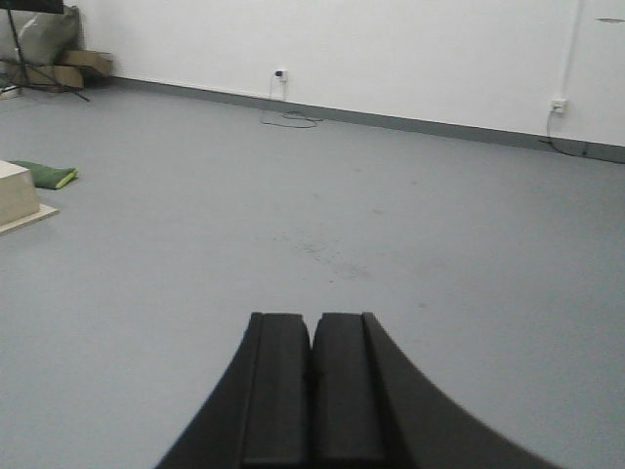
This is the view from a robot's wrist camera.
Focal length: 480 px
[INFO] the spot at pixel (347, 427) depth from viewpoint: 0.11 m
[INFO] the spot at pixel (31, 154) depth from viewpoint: 3.08 m
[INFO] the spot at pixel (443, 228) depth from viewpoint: 2.16 m
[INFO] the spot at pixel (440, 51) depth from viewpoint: 3.31 m
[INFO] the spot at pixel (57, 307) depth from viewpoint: 1.61 m
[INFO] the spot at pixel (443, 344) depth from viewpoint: 1.46 m
